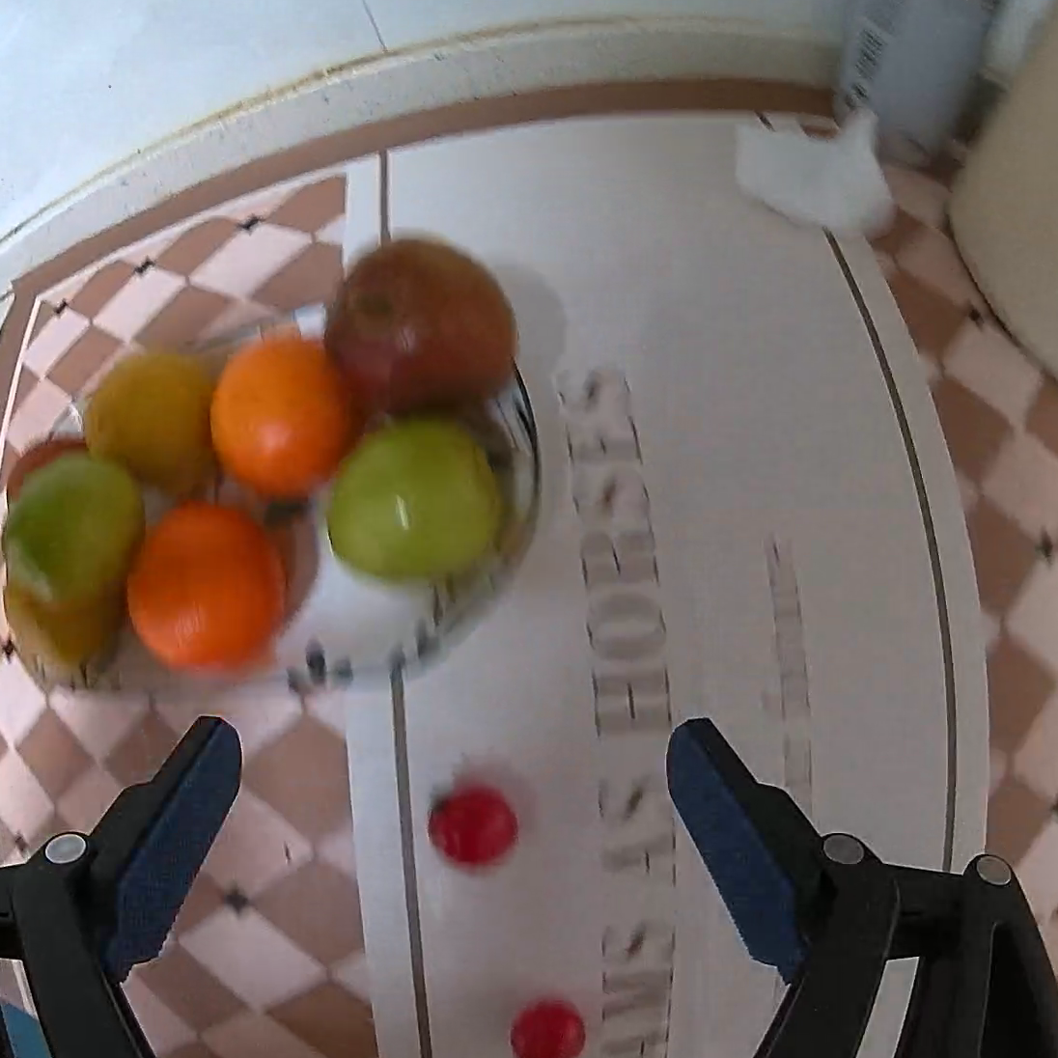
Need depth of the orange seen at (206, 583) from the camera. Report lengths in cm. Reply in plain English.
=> The range from the camera to the orange seen at (206, 583) is 19.7 cm.
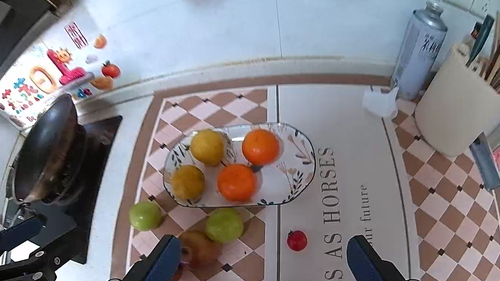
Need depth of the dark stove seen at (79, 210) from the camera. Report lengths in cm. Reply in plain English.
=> The range from the camera to the dark stove seen at (79, 210) is 42.9 cm.
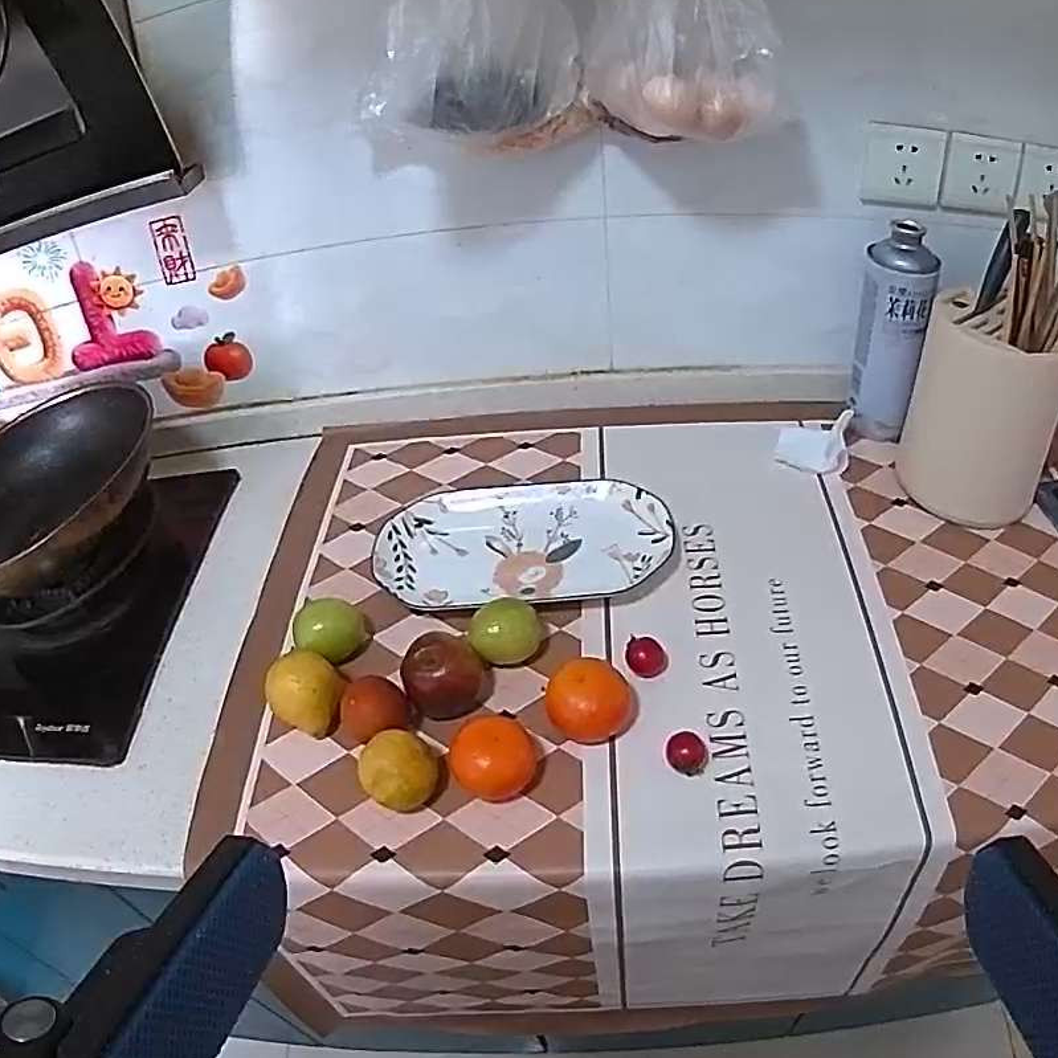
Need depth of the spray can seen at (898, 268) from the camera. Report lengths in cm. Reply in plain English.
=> The range from the camera to the spray can seen at (898, 268) is 75.0 cm.
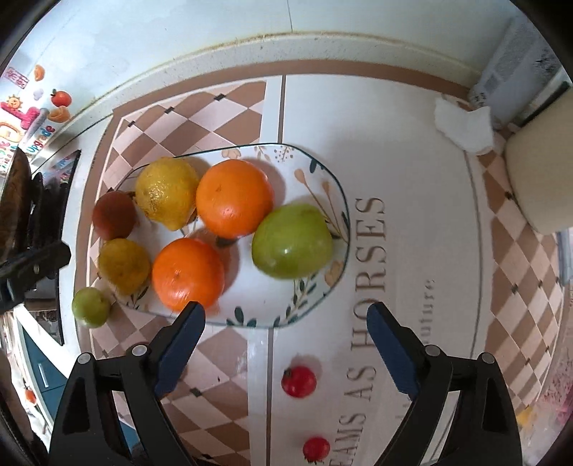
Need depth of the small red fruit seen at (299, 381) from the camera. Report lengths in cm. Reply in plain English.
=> The range from the camera to the small red fruit seen at (299, 381) is 16.4 cm.
